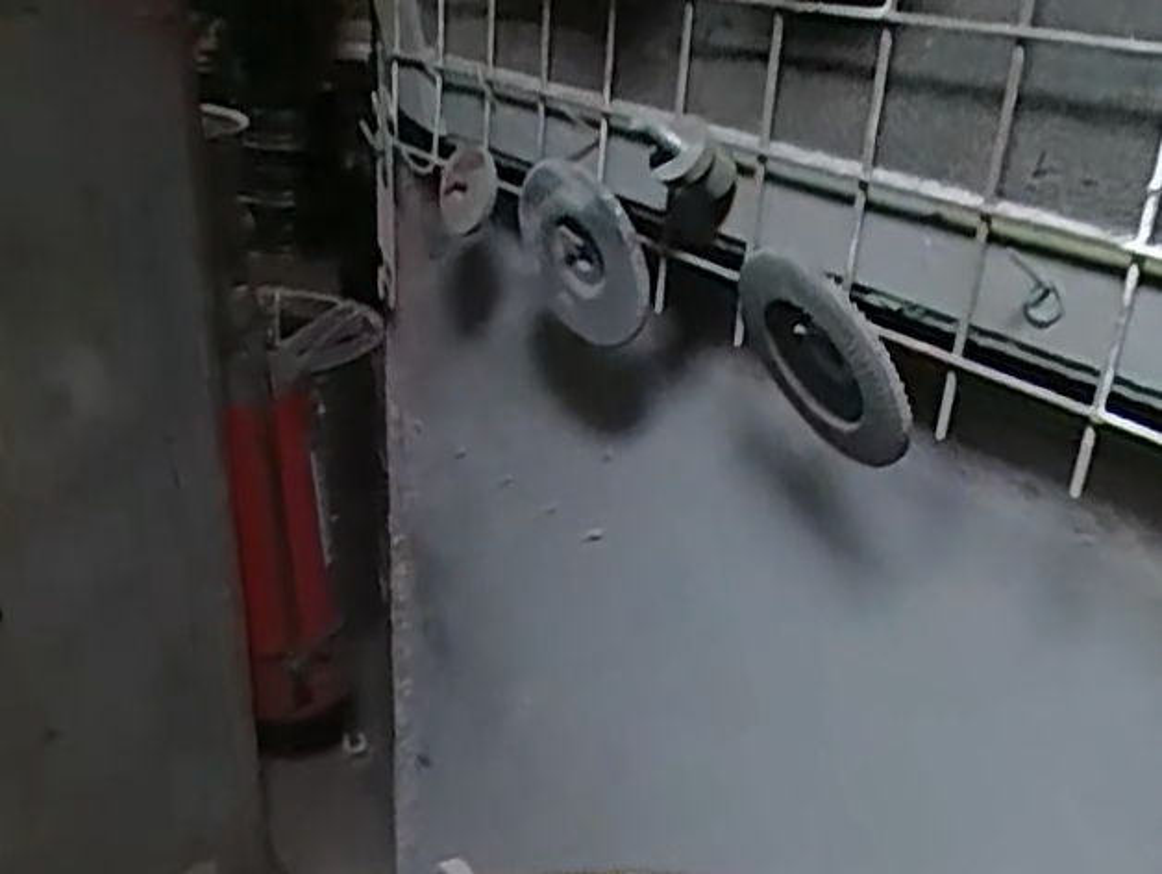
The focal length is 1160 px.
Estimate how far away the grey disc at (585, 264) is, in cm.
61.2
